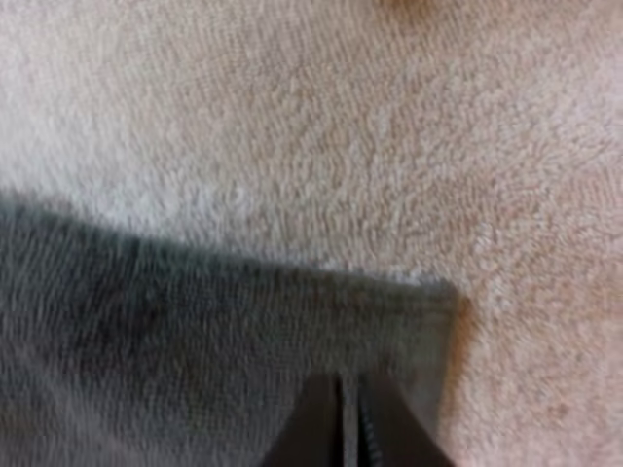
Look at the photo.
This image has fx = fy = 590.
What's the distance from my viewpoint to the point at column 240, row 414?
around 15.3 centimetres
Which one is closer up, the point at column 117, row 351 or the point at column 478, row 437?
the point at column 117, row 351
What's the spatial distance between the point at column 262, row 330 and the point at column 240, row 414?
around 2.3 centimetres
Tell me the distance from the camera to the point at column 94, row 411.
around 15.1 centimetres
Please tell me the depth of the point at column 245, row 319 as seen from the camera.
around 15.1 centimetres
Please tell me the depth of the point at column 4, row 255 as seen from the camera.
around 15.4 centimetres
